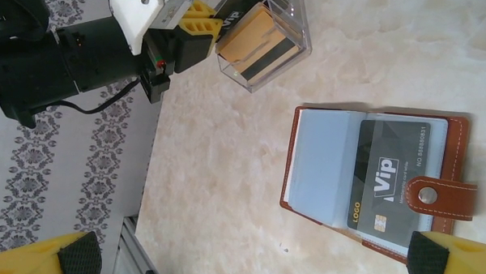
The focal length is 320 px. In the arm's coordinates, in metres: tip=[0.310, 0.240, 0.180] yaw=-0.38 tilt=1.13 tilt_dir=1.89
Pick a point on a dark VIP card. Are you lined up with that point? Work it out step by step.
Dark VIP card: pixel (392, 148)
Going straight down, the gripper lands at: (480, 237)
Offset right in the picture ≈ -0.041 m
Offset up in the picture ≈ 0.061 m
Picture right, in the arm's axes = (cos(yaw), sin(yaw)) = (cos(-0.38), sin(-0.38)) = (0.929, -0.371)
Picture up, in the arm's axes = (-sin(yaw), cos(yaw)) = (0.371, 0.929)
Move = offset right * picture right + offset up * picture up = -0.041 * (0.929, -0.371) + 0.061 * (0.371, 0.929) = (-0.015, 0.072) m
New position = tip + move = (0.310, 0.240) + (-0.015, 0.072) = (0.295, 0.312) m
Distance to move = sqrt((-0.015)^2 + 0.072^2) = 0.074 m
Lined up (within 0.02 m)? 0.074 >= 0.02, so no
